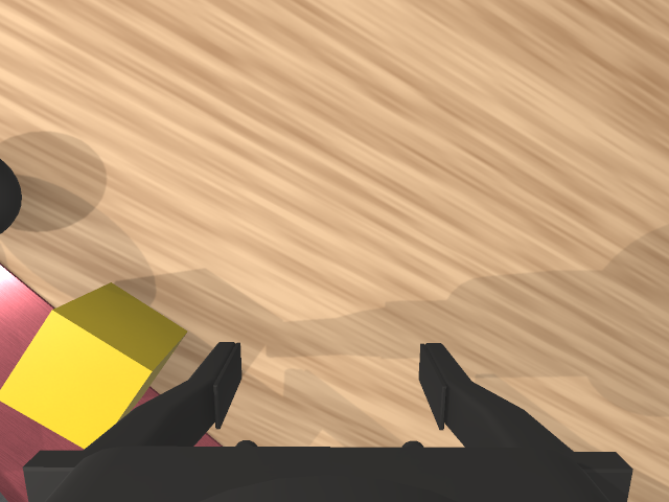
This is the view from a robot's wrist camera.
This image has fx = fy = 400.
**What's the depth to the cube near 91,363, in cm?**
Approx. 12.6 cm

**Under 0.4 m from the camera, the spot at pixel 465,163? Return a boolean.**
True

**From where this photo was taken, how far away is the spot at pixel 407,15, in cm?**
Approx. 14.7 cm

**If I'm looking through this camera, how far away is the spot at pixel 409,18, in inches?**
Approx. 5.8 in

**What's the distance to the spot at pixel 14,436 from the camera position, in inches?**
Approx. 6.5 in

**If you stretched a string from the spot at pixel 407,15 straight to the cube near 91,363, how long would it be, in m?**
Approx. 0.162 m

